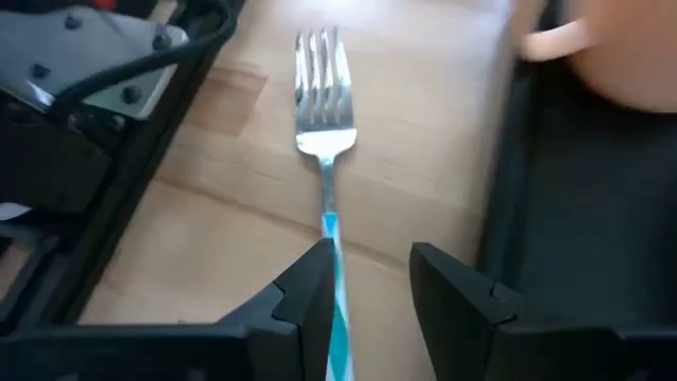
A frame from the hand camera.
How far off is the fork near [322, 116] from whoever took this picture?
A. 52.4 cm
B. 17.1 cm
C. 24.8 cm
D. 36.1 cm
B
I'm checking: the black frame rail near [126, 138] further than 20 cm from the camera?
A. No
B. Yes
A
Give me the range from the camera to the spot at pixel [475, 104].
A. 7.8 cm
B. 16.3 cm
B
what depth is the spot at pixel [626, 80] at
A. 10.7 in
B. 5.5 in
B
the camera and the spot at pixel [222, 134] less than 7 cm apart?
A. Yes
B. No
B
